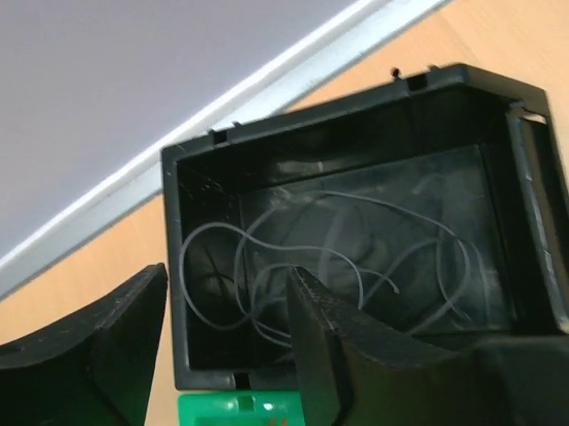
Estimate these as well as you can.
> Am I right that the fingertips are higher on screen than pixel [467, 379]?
yes
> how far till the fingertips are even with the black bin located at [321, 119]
66 millimeters
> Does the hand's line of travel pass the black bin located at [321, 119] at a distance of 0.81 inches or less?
no
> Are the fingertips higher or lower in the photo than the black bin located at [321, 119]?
lower
